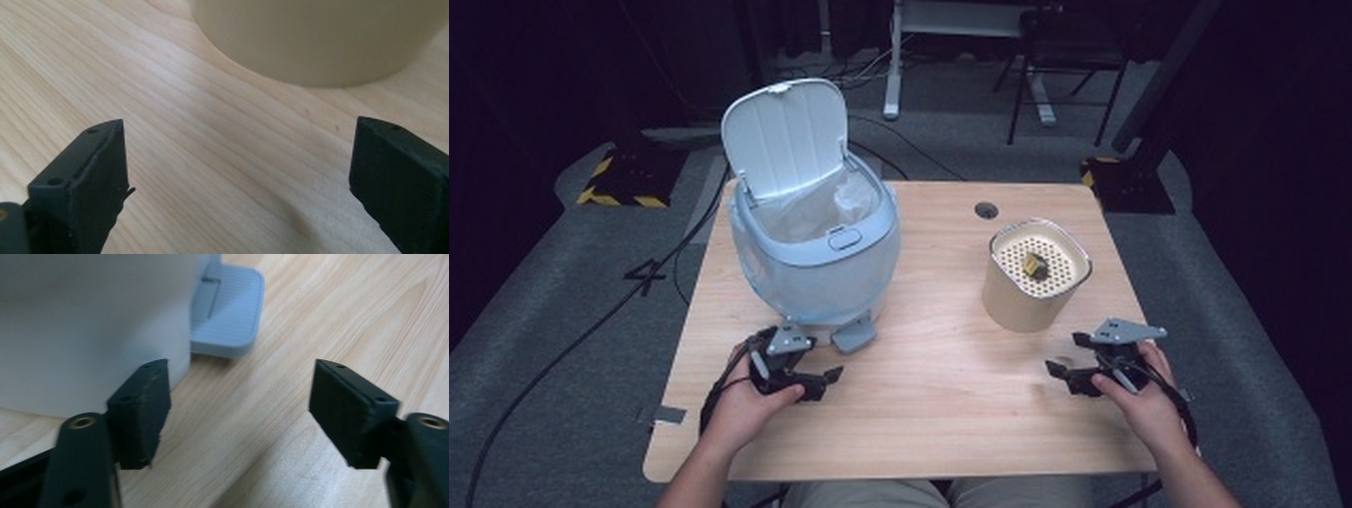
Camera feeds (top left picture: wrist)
Question: Looking at this photo, what's the depth of the beige cylindrical container at (343,3)?
[a] 4.4 inches
[b] 2.2 inches
Answer: [a] 4.4 inches

Question: Work out how far the spot at (409,138) is from the camera's viewpoint.
[a] 1.0 inches
[b] 0.6 inches
[c] 1.8 inches
[d] 3.2 inches
Answer: [d] 3.2 inches

Question: Can you tell how far the spot at (34,36) is from the camera?
[a] 6.4 inches
[b] 3.5 inches
Answer: [a] 6.4 inches

Question: From where this photo was taken, how far away is the spot at (287,3)?
[a] 2.9 inches
[b] 1.8 inches
[c] 4.6 inches
Answer: [c] 4.6 inches

Question: Work out whether the spot at (103,230) or the spot at (237,223) is the more distant one.
[a] the spot at (237,223)
[b] the spot at (103,230)
Answer: [a] the spot at (237,223)

